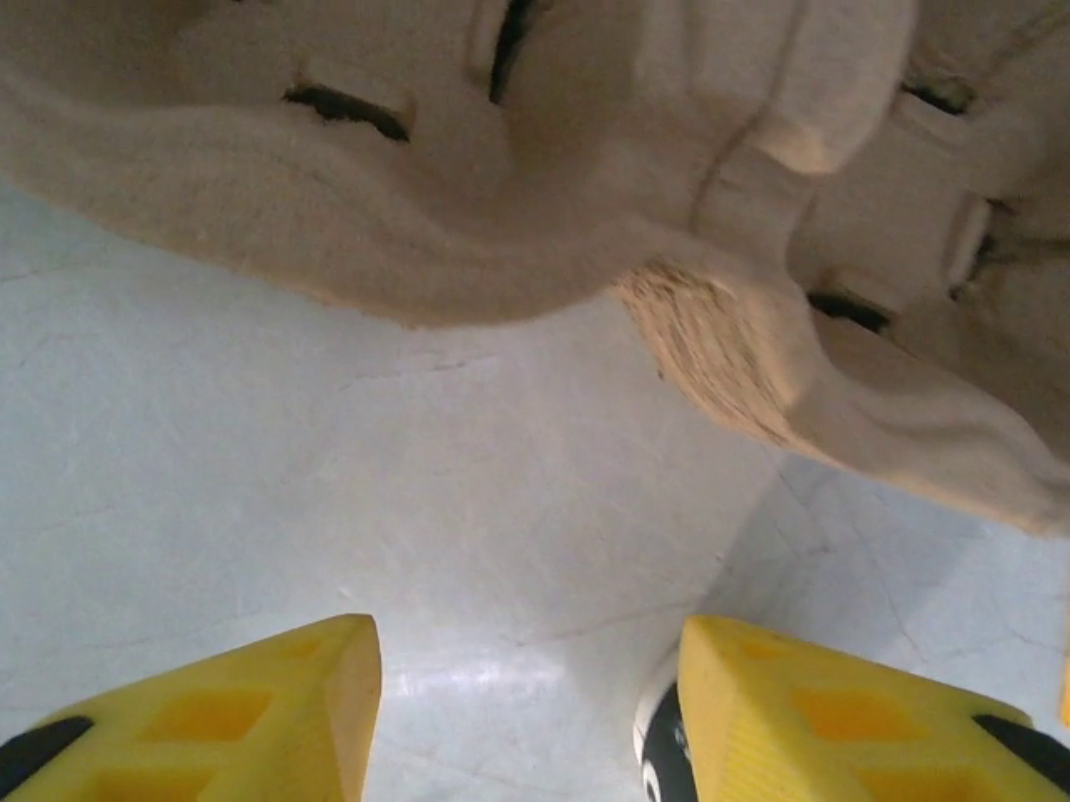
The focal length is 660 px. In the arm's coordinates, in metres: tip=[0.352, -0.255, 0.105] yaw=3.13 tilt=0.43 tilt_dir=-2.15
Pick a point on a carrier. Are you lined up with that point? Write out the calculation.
Carrier: at (552, 184)
Where the gripper would land: (452, 508)
Gap right in the picture: about 0.005 m
Gap up in the picture: about 0.066 m
Picture right, in the arm's axes = (cos(yaw), sin(yaw)) = (cos(3.13), sin(3.13)) = (-1.000, 0.012)
Picture up, in the arm's axes = (-sin(yaw), cos(yaw)) = (-0.012, -1.000)
Move = gap right * picture right + gap up * picture up = 0.005 * (-1.000, 0.012) + 0.066 * (-0.012, -1.000) = (-0.006, -0.066) m
New position = tip + move = (0.352, -0.255) + (-0.006, -0.066) = (0.346, -0.321) m
Distance to move = sqrt((-0.006)^2 + (-0.066)^2) = 0.066 m
Lined up (within 0.02 m)? 0.066 >= 0.02, so no
